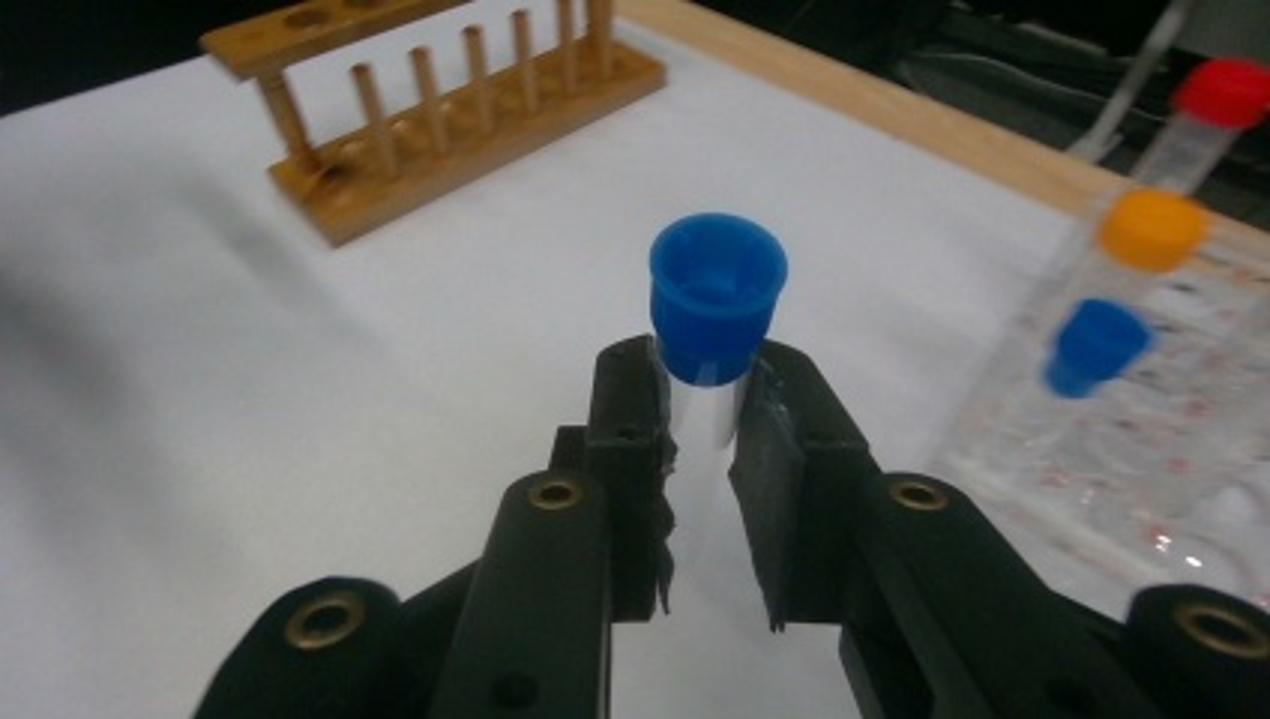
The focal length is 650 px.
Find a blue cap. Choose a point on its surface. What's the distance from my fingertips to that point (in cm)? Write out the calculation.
Where the fingertips would meet: pixel (685, 396), depth ≈ 11.2 cm
Blue cap: pixel (717, 259), depth ≈ 7.3 cm
Ahead = object depth − fingertip depth = 7.3 − 11.2 = -3.9 cm
Right of the fingertips ≈ 0.1 cm
Down from the fingertips ≈ -1.8 cm
Distance = √(ahead² + right² + down²) = √((-3.9)² + 0.1² + (-1.8)²) = 4.3 cm
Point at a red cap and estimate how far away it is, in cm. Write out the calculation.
Pixel: (1223, 91)
Edges: (1222, 58), (1222, 127)
Size in the image = 127 − 58 = 69 px
Real size ≈ 2.1 cm
Depth = focal length × real size ÷ size in the image = 650 × 2.1 ÷ 69 = 19.8 cm
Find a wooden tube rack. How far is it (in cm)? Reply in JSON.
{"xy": [354, 181], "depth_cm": 33.8}
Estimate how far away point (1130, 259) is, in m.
0.16
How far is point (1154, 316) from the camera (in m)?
0.21
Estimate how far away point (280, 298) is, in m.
0.30
